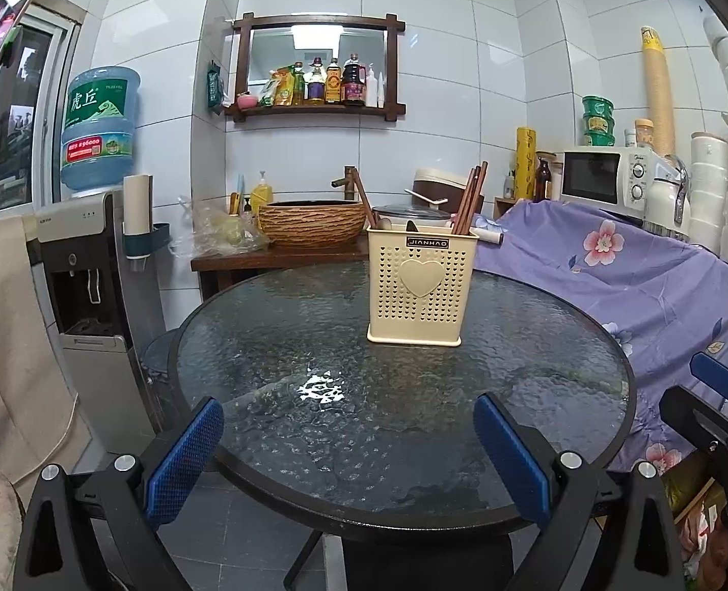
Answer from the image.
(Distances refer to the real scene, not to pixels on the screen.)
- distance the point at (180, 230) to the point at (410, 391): 0.914 metres.
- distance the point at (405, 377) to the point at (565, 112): 1.441 metres.
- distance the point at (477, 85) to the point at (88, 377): 2.048 metres.
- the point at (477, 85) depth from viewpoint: 1.222 metres.
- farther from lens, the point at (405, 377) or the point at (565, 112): The point at (565, 112).
